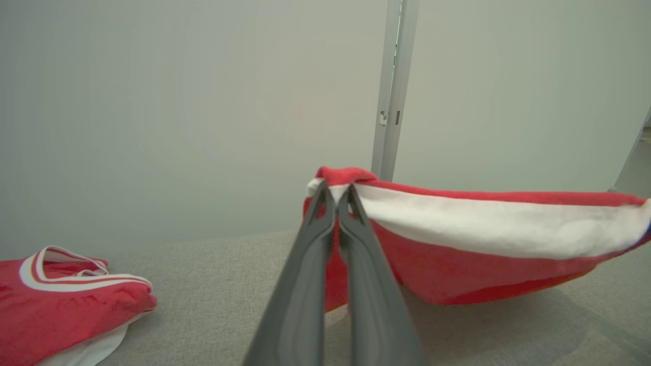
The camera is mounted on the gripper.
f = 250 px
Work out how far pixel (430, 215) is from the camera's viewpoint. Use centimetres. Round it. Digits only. 11
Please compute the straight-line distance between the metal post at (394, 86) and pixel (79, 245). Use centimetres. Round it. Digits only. 86
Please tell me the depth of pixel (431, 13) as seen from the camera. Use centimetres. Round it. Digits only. 55
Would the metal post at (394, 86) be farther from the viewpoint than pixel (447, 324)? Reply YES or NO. YES
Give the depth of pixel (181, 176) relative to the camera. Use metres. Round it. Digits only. 0.57
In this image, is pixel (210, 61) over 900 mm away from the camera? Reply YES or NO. NO
